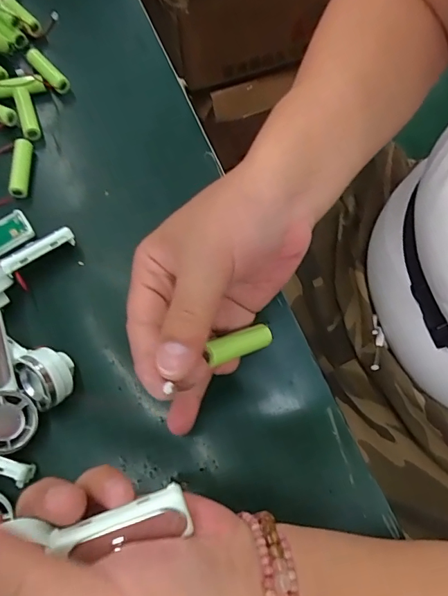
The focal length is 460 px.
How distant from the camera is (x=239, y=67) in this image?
0.58 metres

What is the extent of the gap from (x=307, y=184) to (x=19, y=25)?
34.5cm

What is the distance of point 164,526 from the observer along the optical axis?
0.19 meters

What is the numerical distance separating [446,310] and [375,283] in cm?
9.9

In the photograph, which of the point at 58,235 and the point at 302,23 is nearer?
the point at 58,235

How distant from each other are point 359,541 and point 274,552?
0.07 meters

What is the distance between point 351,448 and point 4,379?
234 millimetres

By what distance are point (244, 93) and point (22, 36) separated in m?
0.29

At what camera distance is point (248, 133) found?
66.1 cm

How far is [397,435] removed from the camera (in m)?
0.44

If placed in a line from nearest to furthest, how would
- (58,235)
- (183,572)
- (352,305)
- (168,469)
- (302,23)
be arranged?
(183,572), (168,469), (58,235), (352,305), (302,23)

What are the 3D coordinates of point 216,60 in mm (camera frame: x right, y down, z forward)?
(-10, -276, 555)

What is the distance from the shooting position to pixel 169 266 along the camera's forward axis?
0.25 m

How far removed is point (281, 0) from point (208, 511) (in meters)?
0.51

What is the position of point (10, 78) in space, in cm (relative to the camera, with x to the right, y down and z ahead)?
(-19.1, -19.5, 41.5)

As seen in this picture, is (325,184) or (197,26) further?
(197,26)

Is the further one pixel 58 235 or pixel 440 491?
pixel 440 491

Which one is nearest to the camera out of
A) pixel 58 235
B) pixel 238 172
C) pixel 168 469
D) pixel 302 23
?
pixel 238 172

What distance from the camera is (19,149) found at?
38.6 cm

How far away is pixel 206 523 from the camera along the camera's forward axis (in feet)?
0.68

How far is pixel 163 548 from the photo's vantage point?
17.7 centimetres

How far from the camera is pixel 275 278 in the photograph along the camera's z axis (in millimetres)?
274

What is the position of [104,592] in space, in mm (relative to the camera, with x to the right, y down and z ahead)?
(-42, 102, 152)
